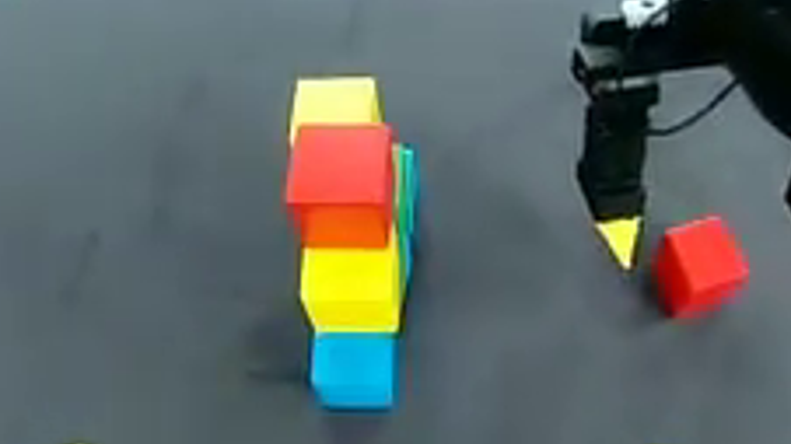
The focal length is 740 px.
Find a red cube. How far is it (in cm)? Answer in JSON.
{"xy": [341, 194], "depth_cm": 22.2}
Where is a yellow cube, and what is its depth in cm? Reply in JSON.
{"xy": [348, 284], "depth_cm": 23.7}
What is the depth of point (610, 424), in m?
0.286
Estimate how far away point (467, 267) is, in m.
0.334
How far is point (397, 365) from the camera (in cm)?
31.2
